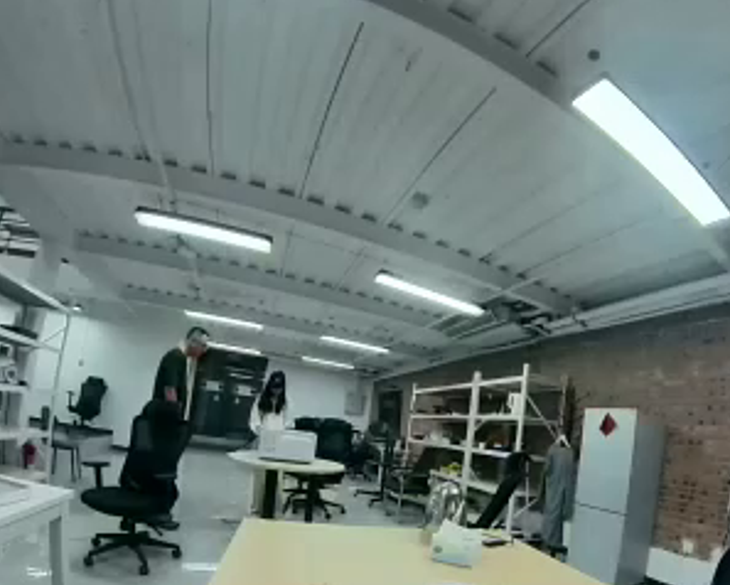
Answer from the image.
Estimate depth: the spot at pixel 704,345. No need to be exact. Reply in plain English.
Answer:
2.4 m.
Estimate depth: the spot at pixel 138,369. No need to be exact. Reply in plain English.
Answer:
5.6 m.
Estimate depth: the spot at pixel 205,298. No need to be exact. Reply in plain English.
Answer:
5.9 m.
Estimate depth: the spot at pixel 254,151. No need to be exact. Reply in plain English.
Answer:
2.8 m.
